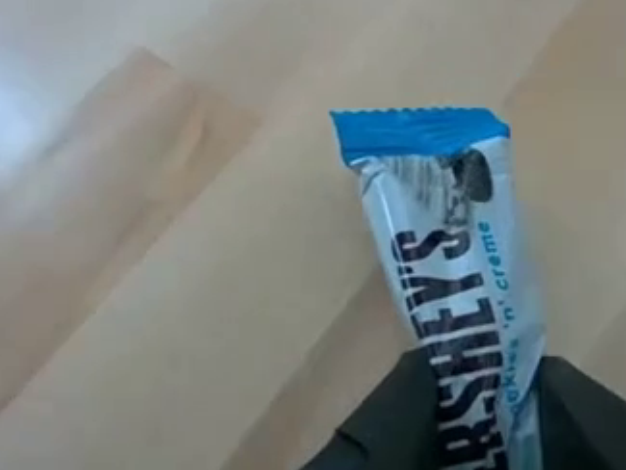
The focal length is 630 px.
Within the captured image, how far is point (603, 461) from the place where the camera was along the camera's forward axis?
6.2cm

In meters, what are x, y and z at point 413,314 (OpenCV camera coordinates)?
(0.015, 0.012, 0.095)

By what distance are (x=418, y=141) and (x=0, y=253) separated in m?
0.096

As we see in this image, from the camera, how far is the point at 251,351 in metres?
0.125

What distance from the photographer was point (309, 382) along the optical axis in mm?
120

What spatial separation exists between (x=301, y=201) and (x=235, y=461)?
0.054 metres

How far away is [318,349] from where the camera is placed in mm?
122

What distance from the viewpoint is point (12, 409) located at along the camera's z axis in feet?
0.426

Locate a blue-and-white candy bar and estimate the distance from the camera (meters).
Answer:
(453, 270), 0.096 meters

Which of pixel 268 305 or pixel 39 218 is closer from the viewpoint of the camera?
pixel 268 305

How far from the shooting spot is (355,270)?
12.8 centimetres

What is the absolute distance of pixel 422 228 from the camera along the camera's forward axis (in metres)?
0.097

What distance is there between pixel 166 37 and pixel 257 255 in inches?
2.60

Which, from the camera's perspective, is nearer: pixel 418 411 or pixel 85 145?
pixel 418 411

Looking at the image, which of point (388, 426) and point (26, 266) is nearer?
point (388, 426)

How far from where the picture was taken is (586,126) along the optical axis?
131mm

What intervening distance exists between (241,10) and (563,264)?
4.02 inches

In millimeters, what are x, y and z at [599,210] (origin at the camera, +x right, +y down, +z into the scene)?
(59, -5, 122)
